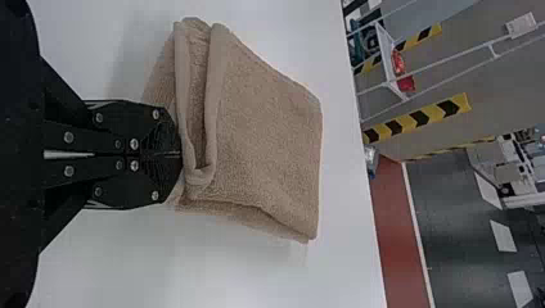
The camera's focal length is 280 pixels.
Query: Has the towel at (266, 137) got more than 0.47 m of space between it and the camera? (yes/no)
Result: no
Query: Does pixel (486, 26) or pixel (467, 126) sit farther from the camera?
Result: pixel (467, 126)
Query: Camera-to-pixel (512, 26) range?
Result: around 1.67 m
